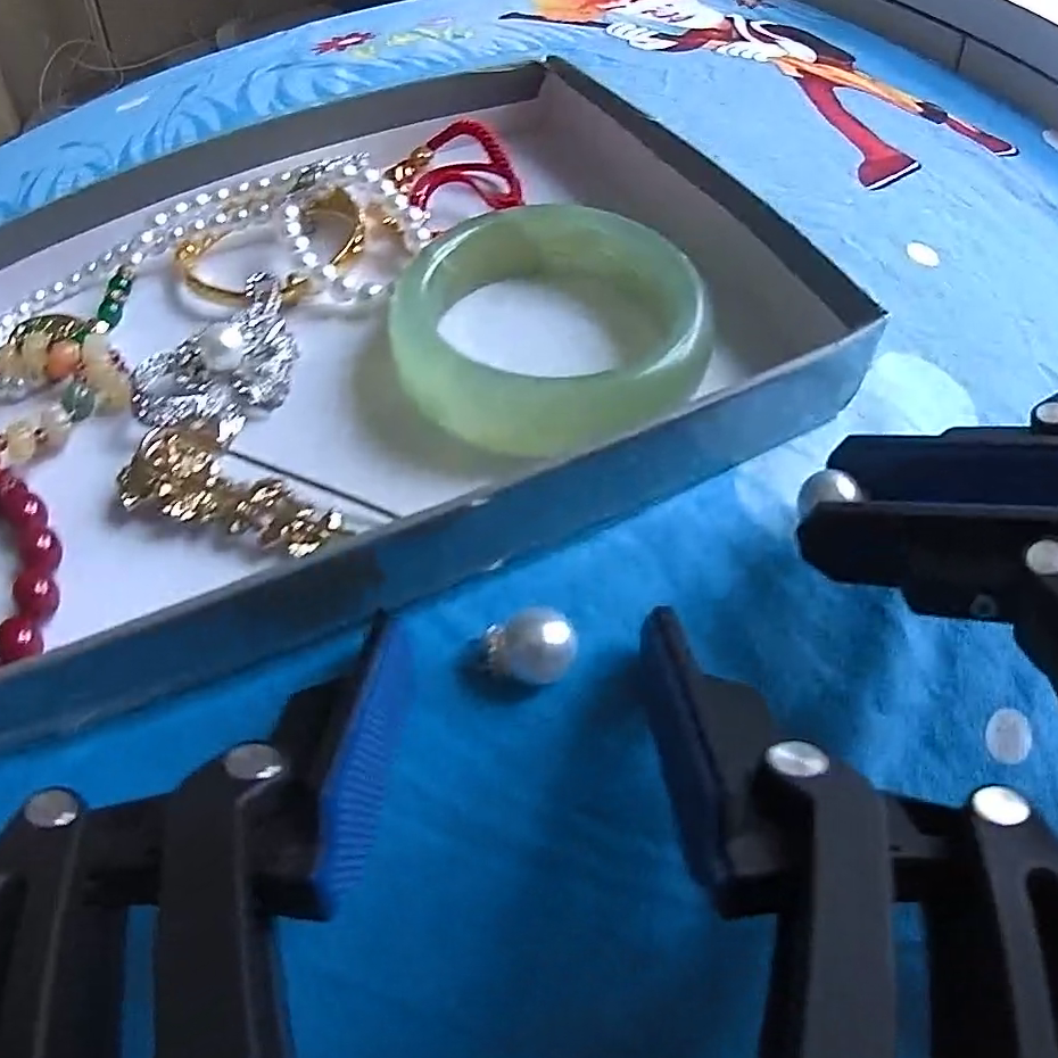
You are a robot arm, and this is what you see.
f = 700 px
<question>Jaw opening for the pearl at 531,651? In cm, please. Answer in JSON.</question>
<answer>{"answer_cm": 1.6}</answer>
